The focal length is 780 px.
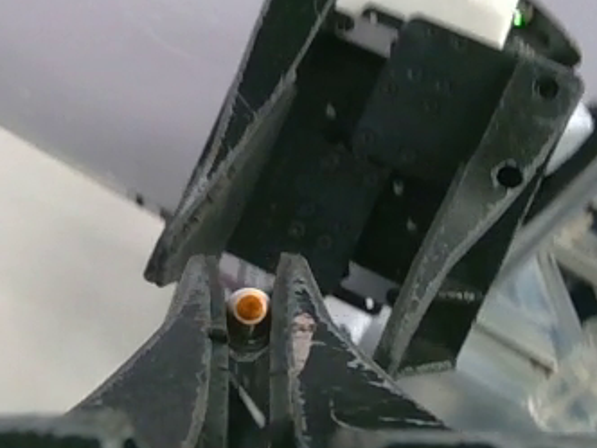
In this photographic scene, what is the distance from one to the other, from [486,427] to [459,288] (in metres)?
0.656

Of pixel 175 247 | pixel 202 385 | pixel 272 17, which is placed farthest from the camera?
pixel 272 17

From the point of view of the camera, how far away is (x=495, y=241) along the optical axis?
0.248 meters

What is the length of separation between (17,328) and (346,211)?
0.397 meters

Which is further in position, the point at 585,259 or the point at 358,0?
the point at 585,259

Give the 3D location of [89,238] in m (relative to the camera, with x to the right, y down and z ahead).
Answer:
(-0.190, 0.012, 0.696)

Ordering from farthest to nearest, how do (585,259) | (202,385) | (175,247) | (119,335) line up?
(585,259) > (119,335) > (175,247) > (202,385)

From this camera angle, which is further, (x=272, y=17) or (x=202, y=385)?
(x=272, y=17)

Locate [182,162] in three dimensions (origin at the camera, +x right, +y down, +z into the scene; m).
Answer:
(-0.127, -0.067, 0.834)

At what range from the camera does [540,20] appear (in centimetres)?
32.3

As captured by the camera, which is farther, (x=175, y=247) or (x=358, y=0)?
(x=358, y=0)

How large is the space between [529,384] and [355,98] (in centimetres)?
79.1

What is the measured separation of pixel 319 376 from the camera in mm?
89

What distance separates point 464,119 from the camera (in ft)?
0.836

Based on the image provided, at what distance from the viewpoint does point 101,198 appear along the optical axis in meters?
0.745

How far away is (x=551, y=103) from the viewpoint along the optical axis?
0.780 feet

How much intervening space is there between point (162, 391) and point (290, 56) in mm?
176

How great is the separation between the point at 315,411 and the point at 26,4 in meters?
0.756

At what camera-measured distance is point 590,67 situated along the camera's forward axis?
75.4 cm

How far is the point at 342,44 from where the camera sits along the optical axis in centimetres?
26.5

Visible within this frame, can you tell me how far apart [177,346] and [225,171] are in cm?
12.2

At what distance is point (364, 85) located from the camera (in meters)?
0.269

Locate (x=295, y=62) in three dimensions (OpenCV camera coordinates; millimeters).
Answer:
(-1, -52, 245)
